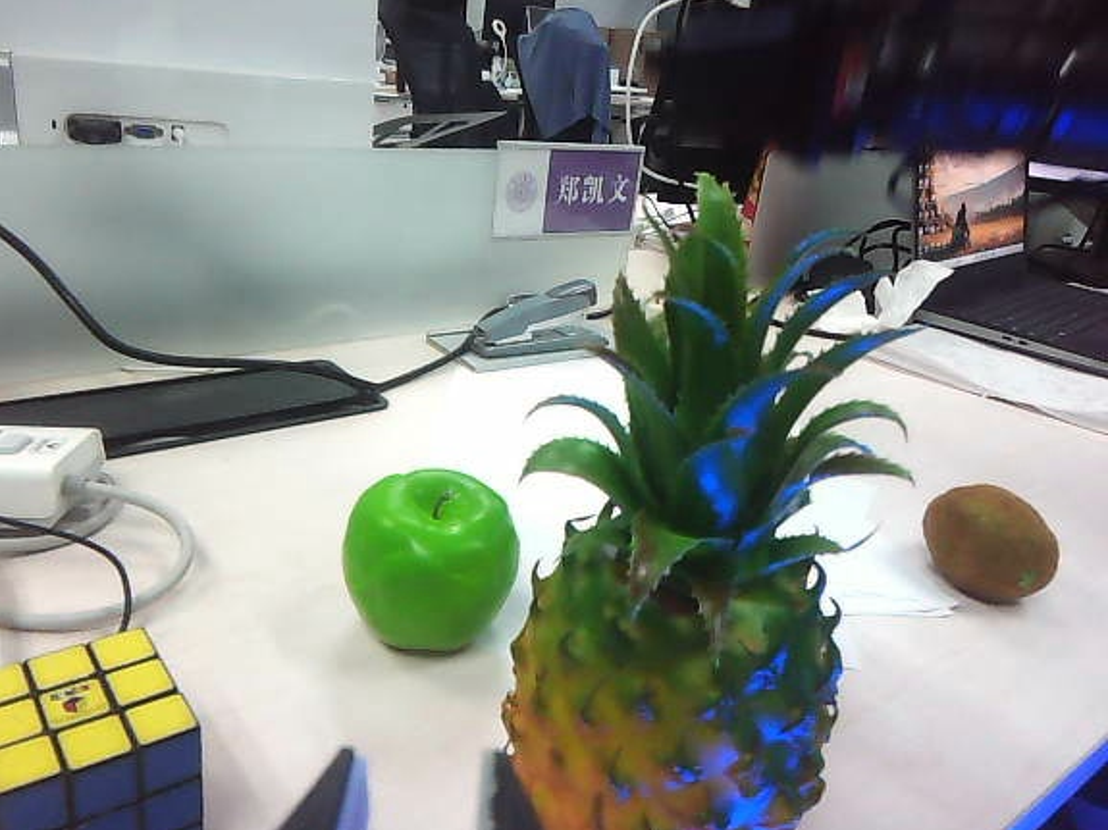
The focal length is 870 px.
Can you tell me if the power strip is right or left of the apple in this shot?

left

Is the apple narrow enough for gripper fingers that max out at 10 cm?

yes

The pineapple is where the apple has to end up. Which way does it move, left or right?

right

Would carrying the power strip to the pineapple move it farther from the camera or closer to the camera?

closer

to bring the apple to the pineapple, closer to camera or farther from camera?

closer

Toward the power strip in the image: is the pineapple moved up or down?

up

